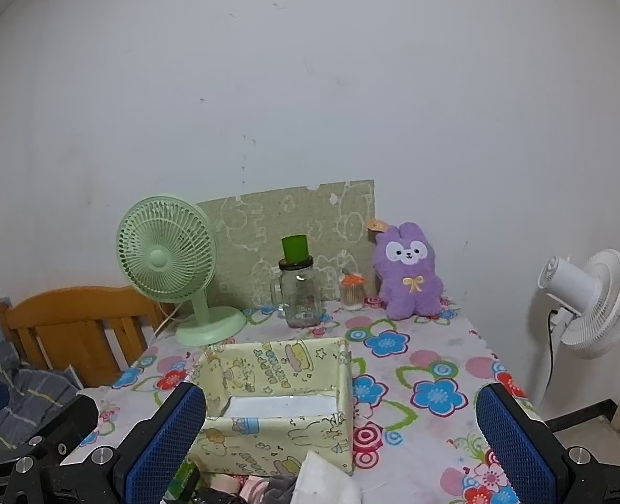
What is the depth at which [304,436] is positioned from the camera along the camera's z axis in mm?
270

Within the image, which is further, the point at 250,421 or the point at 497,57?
the point at 497,57

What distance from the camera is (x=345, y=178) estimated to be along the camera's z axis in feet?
2.40

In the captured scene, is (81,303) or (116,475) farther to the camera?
(81,303)

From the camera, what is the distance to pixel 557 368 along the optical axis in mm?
815

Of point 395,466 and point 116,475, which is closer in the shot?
point 116,475

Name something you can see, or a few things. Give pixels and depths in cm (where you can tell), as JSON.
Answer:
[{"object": "box", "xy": [273, 411]}, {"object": "white cloth", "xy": [328, 503], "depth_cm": 21.4}]

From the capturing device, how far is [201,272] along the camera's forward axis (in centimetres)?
59.4

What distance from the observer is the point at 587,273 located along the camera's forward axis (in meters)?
0.58

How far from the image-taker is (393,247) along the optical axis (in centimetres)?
68.3

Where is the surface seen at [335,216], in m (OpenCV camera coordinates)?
(0.059, -0.083, 0.754)

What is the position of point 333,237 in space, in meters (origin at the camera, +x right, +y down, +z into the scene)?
(0.056, -0.036, 0.766)

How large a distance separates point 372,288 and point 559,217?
57.0 centimetres

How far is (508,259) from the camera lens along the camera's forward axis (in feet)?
2.42

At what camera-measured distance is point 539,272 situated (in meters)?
0.74

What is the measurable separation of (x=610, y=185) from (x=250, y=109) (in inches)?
41.07

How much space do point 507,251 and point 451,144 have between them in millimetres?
316

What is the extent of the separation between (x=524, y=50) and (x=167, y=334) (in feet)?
3.87
